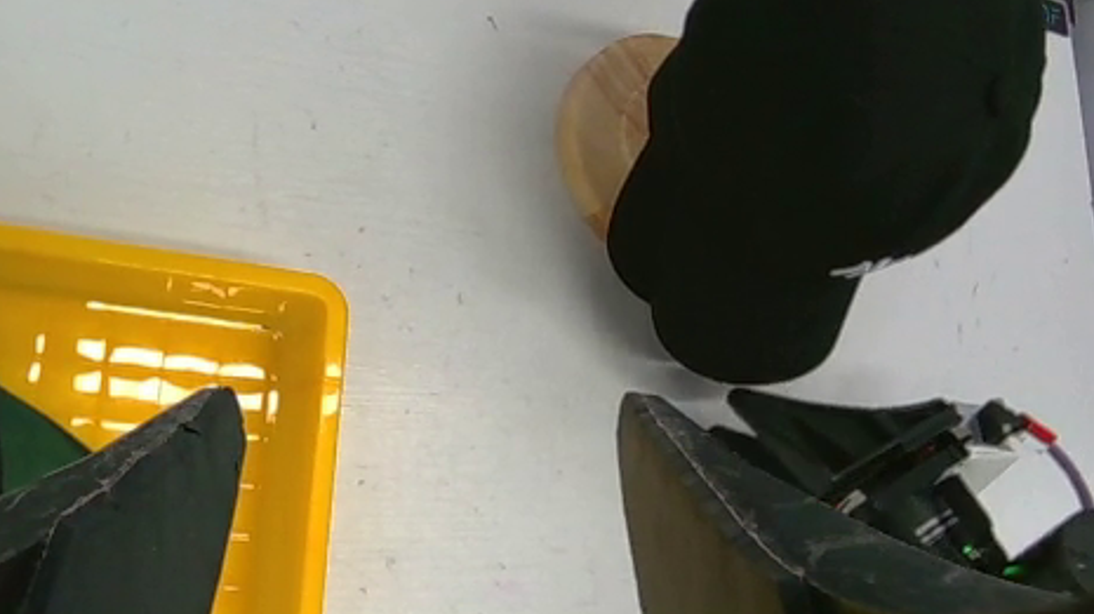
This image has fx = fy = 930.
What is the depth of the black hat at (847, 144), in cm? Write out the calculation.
True size ≈ 15.8 cm
Edges: (677, 44), (970, 216)
Size in pixels = √((970 - 677)² + (216 - 44)²) = 340 px
Depth = focal length · true size / size in pixels = 930 · 15.8 / 340 = 43.2 cm
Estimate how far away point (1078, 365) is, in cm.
76.0
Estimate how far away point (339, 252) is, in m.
0.510
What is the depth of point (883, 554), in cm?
8.2
